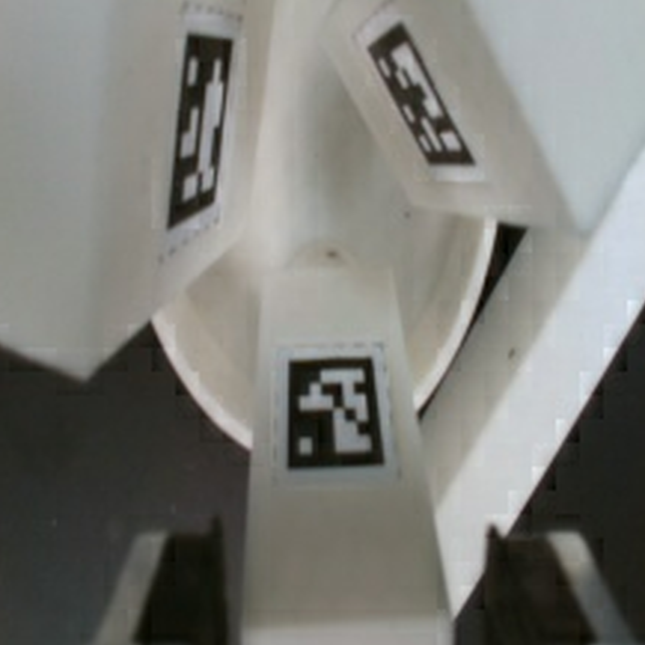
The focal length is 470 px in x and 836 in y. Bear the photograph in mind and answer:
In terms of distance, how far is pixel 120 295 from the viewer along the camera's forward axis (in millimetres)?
75

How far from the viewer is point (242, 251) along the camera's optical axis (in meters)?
0.154

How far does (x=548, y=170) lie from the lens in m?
0.065

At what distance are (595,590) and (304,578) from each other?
47mm

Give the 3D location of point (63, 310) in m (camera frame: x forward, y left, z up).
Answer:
(0.067, 0.037, 0.001)

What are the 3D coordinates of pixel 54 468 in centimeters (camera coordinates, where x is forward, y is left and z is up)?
(17.3, 9.8, -3.0)

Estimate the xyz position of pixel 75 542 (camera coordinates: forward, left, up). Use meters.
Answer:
(0.179, 0.094, -0.047)

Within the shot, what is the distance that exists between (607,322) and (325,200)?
3.39 inches

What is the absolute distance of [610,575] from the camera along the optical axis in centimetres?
19.2

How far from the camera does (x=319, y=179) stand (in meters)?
0.150

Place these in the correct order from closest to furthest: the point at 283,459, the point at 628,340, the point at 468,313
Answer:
the point at 283,459
the point at 468,313
the point at 628,340

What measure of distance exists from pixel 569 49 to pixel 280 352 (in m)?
0.073

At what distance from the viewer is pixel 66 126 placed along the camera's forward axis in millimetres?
64

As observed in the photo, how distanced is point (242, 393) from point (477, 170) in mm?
86

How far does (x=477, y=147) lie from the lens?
0.080m

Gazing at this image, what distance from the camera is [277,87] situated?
144mm

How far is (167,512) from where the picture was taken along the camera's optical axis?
7.02 inches

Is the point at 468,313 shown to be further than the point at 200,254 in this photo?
Yes

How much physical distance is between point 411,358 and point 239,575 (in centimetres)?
8.7

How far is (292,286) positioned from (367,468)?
0.043 meters

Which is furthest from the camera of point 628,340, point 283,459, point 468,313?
point 628,340

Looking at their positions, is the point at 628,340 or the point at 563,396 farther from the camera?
the point at 628,340
